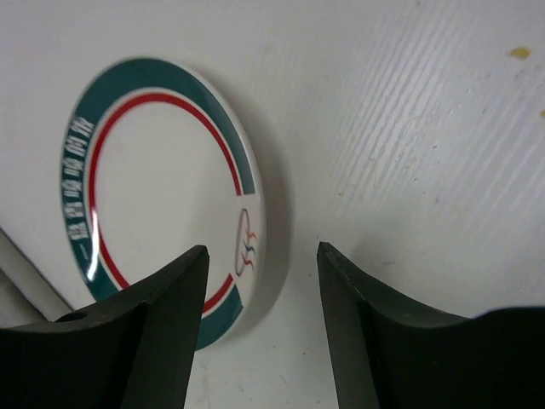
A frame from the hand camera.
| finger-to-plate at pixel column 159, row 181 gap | 125 millimeters |
